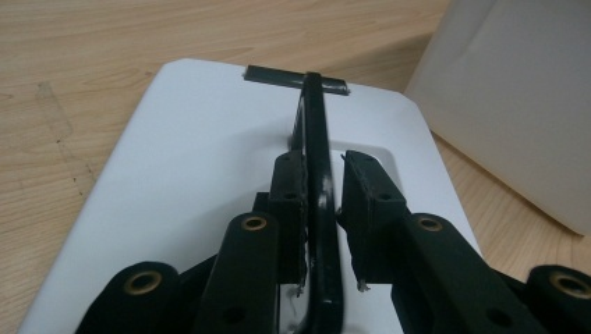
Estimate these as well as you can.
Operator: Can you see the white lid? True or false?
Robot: True.
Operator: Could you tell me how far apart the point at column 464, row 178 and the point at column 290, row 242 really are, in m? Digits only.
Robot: 0.182
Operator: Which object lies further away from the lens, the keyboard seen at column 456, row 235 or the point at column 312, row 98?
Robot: Not visible.
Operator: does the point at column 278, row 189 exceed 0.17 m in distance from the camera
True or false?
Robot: False.
